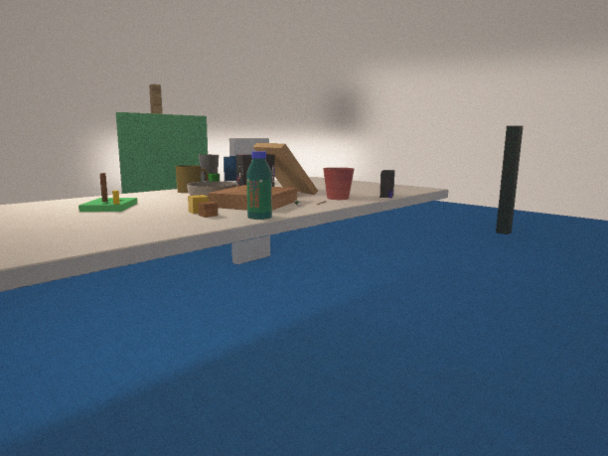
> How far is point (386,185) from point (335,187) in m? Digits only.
0.160
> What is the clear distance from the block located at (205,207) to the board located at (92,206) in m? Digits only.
0.194
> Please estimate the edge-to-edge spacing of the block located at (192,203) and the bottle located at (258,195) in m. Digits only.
0.104
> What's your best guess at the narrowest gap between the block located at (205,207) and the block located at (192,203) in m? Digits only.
0.020
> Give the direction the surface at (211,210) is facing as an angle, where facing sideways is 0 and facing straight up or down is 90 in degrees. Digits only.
0
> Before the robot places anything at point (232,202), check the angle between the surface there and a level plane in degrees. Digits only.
90
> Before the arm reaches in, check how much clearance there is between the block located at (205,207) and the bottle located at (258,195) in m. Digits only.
0.066
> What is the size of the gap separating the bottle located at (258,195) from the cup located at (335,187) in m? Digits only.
0.276
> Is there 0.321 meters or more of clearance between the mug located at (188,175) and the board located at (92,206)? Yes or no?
no
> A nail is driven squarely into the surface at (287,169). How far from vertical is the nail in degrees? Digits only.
51
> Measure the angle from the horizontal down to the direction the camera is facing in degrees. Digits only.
12
